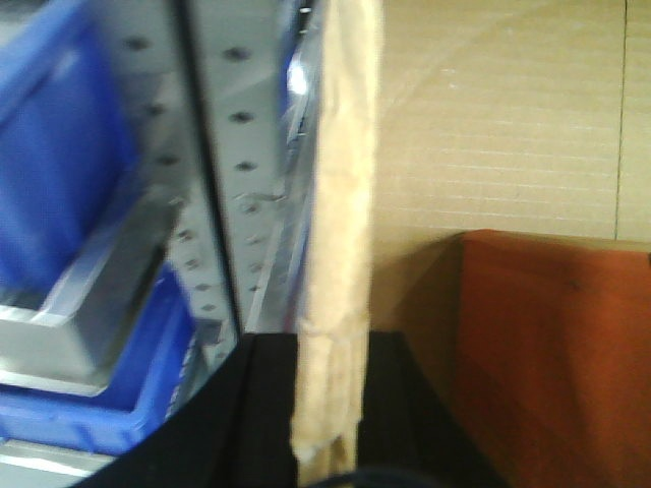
Comparing the spot at (326, 182) and the spot at (65, 354), the more distant object is the spot at (65, 354).
The camera is separated from the spot at (112, 349) by 37.1 cm.
The spot at (429, 461) has a depth from the camera of 7.0 cm.
